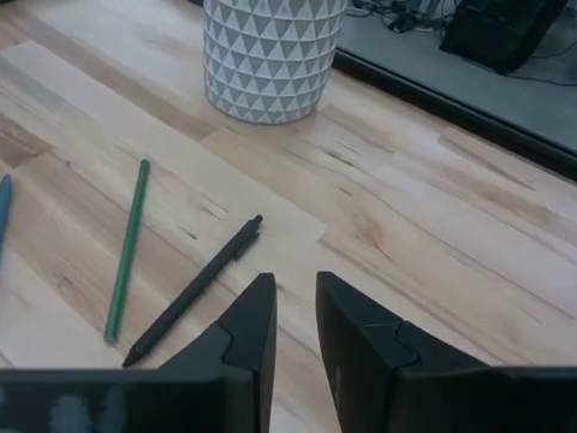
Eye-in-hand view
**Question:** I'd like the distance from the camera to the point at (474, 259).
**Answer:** 0.327 metres

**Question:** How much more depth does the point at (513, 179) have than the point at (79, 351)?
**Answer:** 0.181 metres

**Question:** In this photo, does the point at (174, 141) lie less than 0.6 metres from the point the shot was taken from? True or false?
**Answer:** true

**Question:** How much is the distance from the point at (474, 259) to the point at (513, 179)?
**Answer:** 0.130 metres

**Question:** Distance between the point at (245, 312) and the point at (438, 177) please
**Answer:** 0.352 metres

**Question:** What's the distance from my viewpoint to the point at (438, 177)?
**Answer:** 0.390 metres

